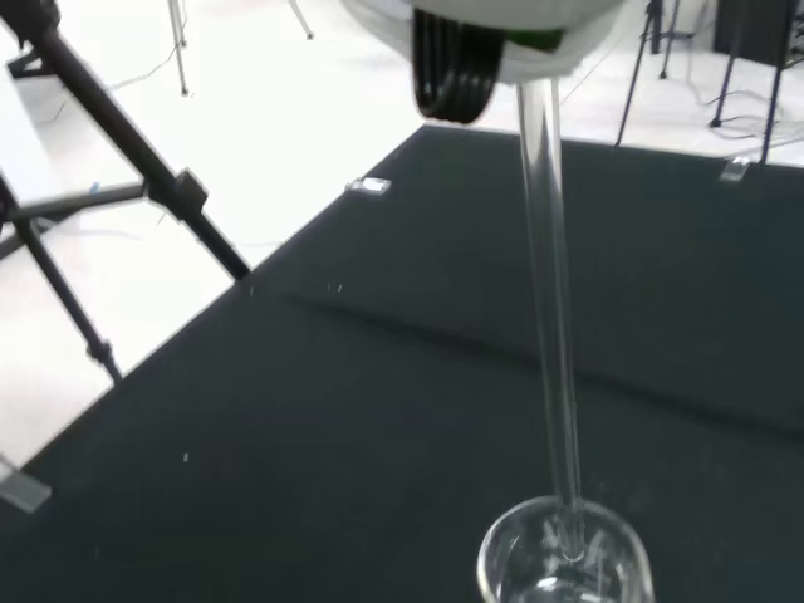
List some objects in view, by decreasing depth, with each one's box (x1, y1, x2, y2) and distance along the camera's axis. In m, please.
clear plastic clip: [347, 177, 392, 196]; 0.804 m
clear plastic clip: [720, 157, 750, 183]; 0.729 m
black tripod: [0, 0, 250, 382]; 0.684 m
clear plastic clip: [0, 455, 52, 514]; 0.517 m

